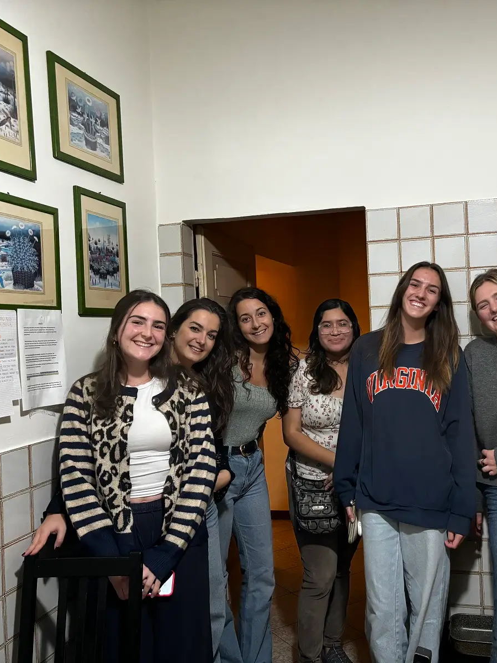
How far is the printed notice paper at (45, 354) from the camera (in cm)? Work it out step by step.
Opposite edges: (40, 309), (44, 406)
Actual size ≈ 30.5 cm
Size in the image = √((44 − 40)² + (406 − 309)²) = 97 px
Focal length ≈ 580 px
Distance from the camera = focal length × actual size ÷ size in the image = 580 × 30.5 ÷ 97 = 182.4 cm
